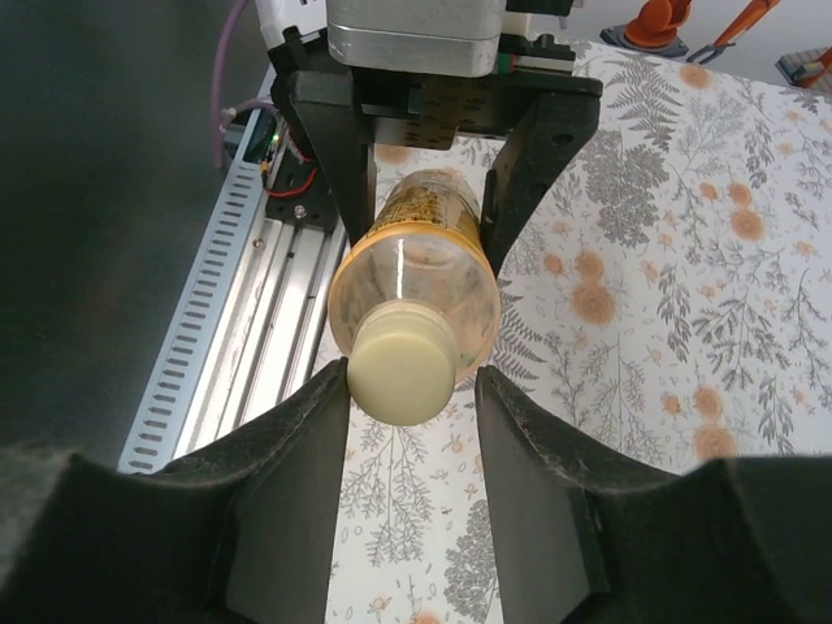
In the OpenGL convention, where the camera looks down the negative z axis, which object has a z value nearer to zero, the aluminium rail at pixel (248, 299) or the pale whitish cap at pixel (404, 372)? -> the pale whitish cap
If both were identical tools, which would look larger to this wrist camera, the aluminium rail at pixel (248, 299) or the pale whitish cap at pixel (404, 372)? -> the pale whitish cap
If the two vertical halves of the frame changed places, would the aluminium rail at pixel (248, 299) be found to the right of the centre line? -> yes
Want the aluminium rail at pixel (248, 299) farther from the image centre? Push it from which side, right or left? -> right
